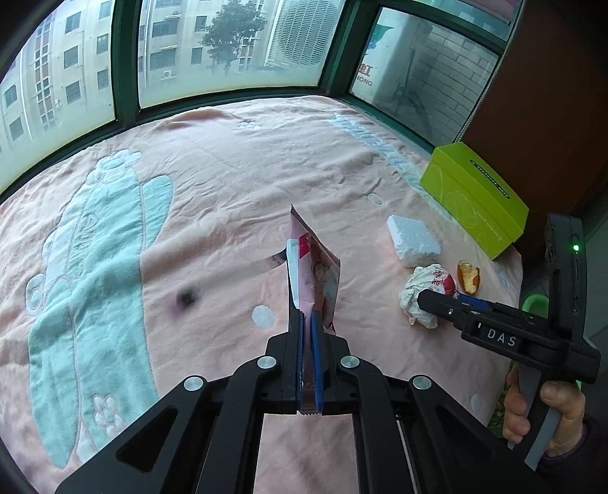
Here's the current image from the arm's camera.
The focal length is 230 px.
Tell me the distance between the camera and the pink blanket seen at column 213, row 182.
27 cm
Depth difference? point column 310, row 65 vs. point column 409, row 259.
29 cm
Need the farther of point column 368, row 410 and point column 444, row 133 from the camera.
Point column 444, row 133
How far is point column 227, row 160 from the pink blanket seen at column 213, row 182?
5 cm
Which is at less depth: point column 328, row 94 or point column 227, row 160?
Point column 227, row 160
